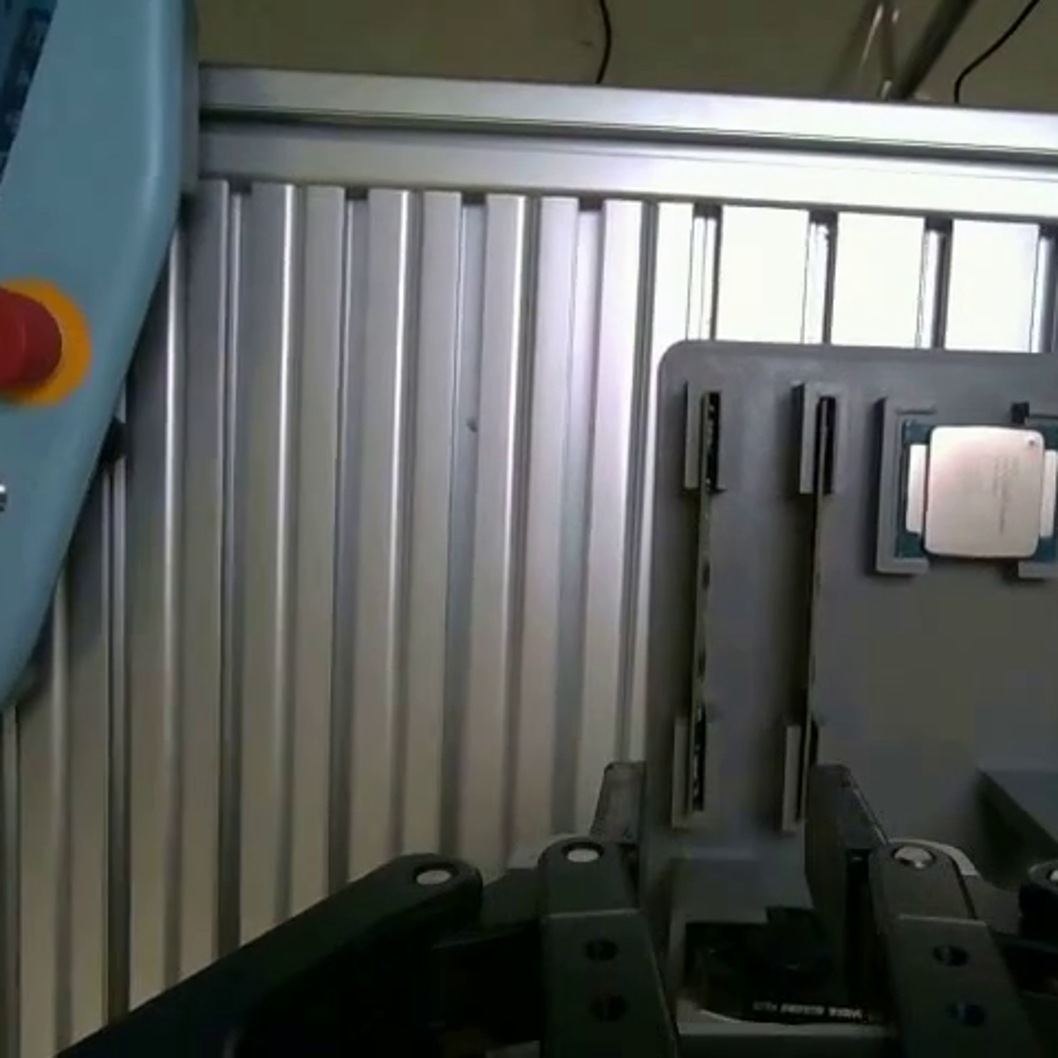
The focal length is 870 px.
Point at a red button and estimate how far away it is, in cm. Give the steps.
Position in the image: (3, 329)
Opposite edges: (6, 289), (6, 389)
Apparent size = 389 - 289 = 100 px
Real size ≈ 2.7 cm
Depth = focal length × real size / apparent size = 870 × 2.7 / 100 = 23.5 cm
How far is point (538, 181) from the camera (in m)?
0.291
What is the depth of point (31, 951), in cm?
30.8
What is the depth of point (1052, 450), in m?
0.281
